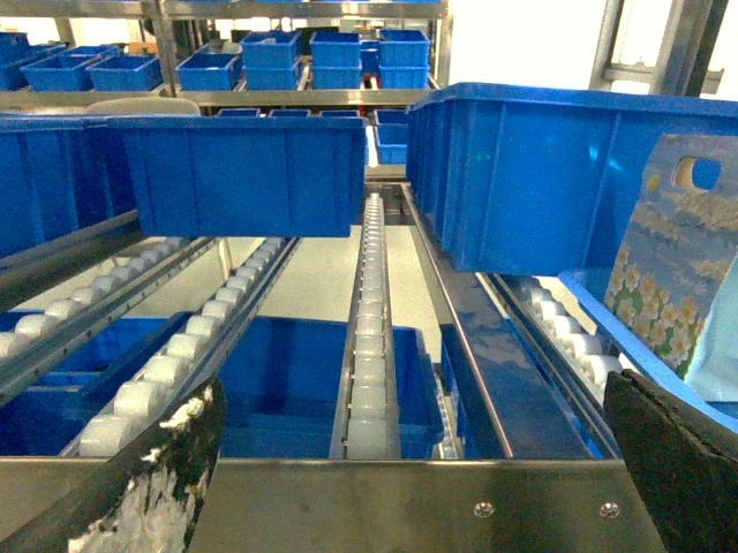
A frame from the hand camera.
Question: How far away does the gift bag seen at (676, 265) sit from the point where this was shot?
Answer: 297 millimeters

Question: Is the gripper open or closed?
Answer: The gripper is open.

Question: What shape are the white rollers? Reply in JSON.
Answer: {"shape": "cylindrical"}

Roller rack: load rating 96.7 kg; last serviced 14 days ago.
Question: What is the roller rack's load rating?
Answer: The roller rack's load rating is 96.7 kg.

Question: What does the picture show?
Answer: A metal rack with rows of white rollers holds blue plastic bins, with a flower-patterned bag in a bin on the right and more blue bins on shelves behind.

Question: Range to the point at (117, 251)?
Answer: 638 millimeters

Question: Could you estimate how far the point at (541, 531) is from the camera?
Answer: 201 millimeters

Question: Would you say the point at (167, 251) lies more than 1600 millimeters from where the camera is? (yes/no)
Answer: No

